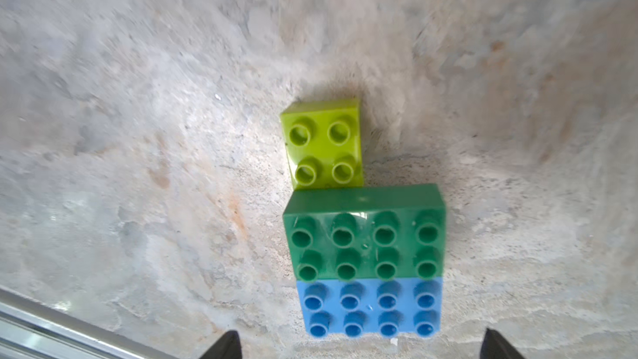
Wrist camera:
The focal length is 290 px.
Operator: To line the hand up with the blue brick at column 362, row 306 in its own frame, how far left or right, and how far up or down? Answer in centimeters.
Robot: 0.2 cm right, then 2.2 cm down
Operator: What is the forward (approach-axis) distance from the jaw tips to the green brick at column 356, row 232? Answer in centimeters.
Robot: Approximately 3.3 cm
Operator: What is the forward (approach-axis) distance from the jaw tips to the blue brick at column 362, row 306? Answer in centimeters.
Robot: Approximately 3.3 cm
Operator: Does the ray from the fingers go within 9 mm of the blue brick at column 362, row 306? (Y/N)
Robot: N
